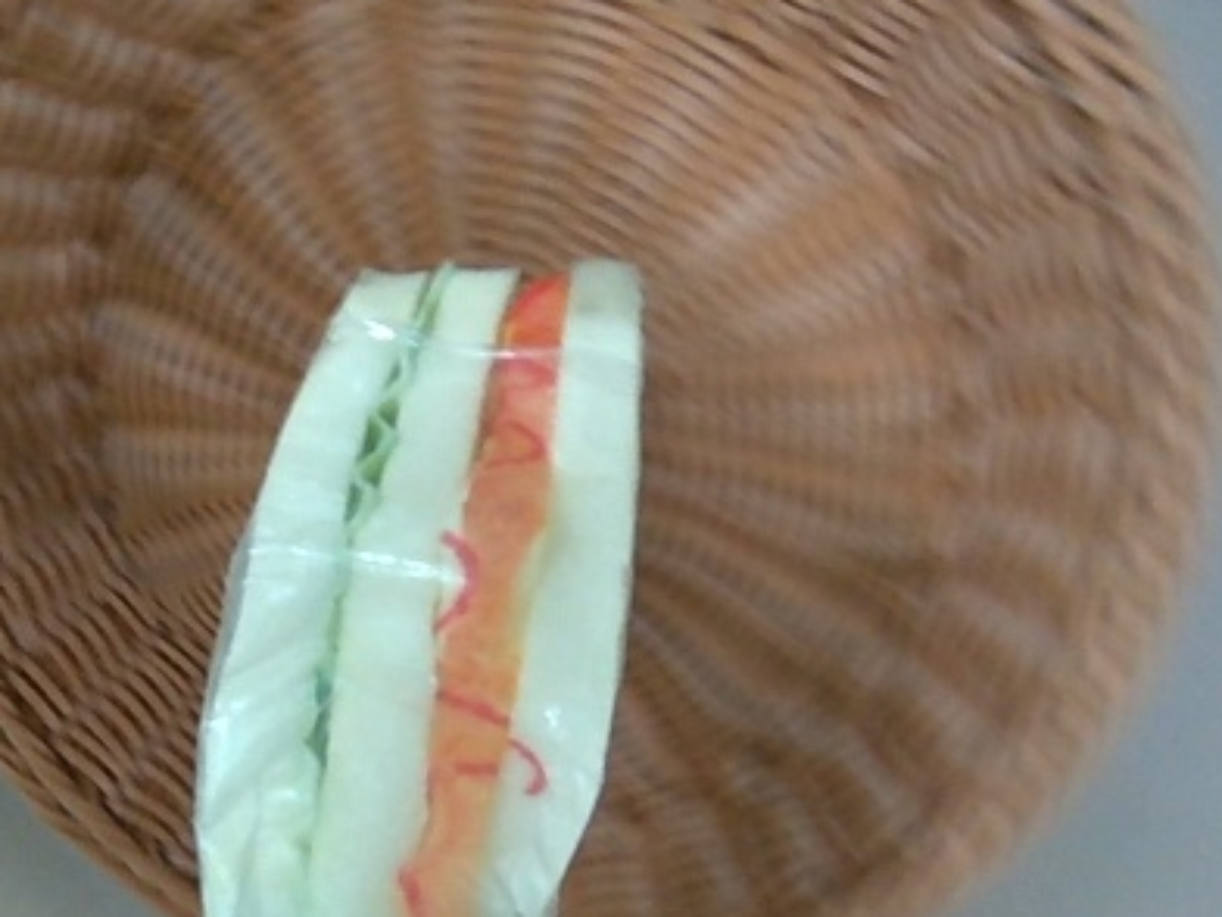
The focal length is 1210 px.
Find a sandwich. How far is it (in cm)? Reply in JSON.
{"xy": [422, 740], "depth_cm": 13.9}
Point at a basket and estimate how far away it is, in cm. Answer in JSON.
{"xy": [874, 272], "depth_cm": 27.3}
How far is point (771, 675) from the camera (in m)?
0.30
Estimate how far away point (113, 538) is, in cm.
32.3
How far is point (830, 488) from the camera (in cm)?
28.8
